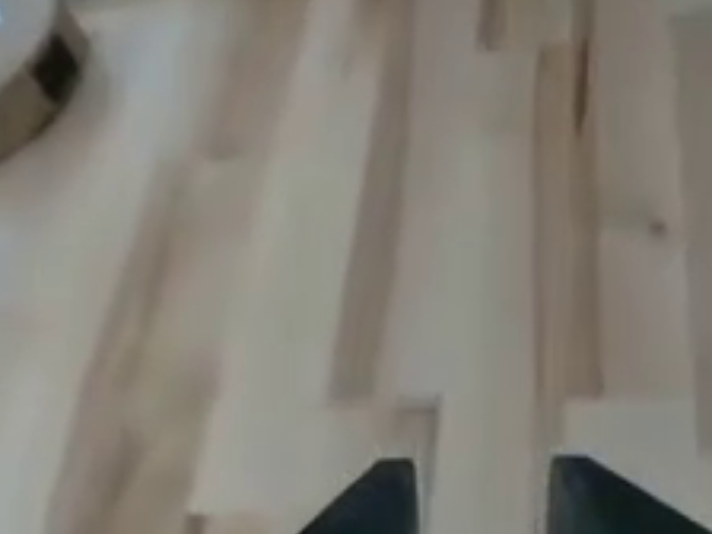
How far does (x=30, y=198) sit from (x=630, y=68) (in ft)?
0.919

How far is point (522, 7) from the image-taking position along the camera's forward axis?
486mm

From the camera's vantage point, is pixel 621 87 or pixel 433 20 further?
pixel 433 20

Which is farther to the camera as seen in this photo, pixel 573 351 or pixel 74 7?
pixel 74 7

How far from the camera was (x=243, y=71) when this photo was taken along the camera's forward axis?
1.665 ft

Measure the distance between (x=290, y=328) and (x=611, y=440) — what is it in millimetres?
132

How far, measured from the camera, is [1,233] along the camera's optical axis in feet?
1.579

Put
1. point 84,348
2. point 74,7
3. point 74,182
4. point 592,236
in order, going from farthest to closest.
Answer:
point 74,7 → point 74,182 → point 84,348 → point 592,236

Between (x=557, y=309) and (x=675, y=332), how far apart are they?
1.69 inches

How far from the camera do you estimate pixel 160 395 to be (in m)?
0.400

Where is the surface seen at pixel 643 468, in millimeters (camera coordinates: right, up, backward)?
(94, -66, -330)

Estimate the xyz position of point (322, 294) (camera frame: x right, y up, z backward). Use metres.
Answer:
(-0.013, -0.011, -0.410)

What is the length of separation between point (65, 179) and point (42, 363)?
0.346ft

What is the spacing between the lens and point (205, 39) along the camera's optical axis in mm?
532

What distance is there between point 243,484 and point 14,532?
8.9 cm

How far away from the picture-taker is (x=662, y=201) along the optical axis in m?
0.395

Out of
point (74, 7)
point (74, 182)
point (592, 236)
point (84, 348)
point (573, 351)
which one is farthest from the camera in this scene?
point (74, 7)

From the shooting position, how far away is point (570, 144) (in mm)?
426

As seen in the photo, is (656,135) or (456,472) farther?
(656,135)

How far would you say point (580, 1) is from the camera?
47.7 cm

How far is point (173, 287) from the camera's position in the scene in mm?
433

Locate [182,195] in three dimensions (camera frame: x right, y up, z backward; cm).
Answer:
(-7.7, 3.1, -46.5)

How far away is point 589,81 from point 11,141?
277mm
